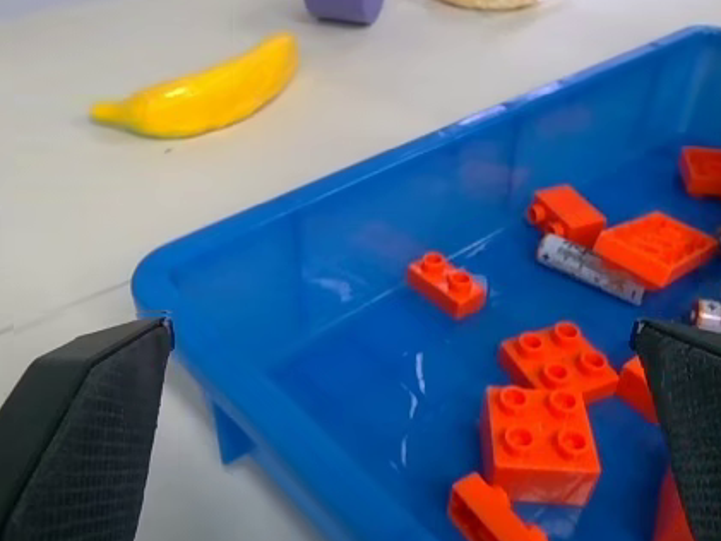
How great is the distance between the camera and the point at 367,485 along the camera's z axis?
0.478 ft

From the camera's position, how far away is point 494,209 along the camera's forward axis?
305mm

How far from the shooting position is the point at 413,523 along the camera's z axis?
0.138 meters

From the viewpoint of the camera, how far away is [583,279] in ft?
0.931

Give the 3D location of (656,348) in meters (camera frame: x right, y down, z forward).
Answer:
(0.044, 0.012, 0.099)

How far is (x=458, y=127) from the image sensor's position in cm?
27.1

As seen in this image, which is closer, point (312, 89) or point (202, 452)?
point (202, 452)

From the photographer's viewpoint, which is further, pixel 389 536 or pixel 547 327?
pixel 547 327

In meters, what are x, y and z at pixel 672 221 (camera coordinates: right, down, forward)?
(0.136, -0.021, 0.297)

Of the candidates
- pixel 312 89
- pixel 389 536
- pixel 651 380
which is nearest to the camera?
pixel 651 380

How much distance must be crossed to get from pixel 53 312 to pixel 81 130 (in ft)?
0.530

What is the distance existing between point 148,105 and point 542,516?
295 mm

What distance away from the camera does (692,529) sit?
8.8 centimetres

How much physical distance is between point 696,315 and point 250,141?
24.7cm

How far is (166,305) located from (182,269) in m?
0.017

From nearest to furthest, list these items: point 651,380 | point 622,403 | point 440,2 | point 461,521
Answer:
point 651,380 → point 461,521 → point 622,403 → point 440,2

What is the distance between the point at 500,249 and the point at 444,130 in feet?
0.212

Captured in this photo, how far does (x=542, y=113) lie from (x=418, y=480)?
0.172m

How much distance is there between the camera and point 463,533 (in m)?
0.194

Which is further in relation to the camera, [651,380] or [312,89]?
[312,89]

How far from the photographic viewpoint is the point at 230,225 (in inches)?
8.51

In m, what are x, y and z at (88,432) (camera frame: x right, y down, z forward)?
(-0.029, 0.018, 0.071)

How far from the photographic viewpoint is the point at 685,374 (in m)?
0.091
